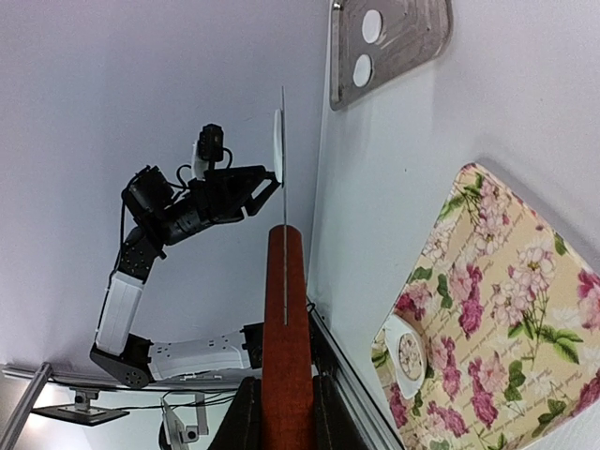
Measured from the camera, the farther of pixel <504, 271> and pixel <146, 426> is pixel <146, 426>.
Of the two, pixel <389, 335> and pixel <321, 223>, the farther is pixel <321, 223>.
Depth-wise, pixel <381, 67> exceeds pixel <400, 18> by 63mm.
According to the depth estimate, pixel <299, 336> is 95mm from the camera.
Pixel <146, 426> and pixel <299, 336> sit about 1191mm from each other.
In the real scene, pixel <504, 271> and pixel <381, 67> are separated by 332mm, point to point.
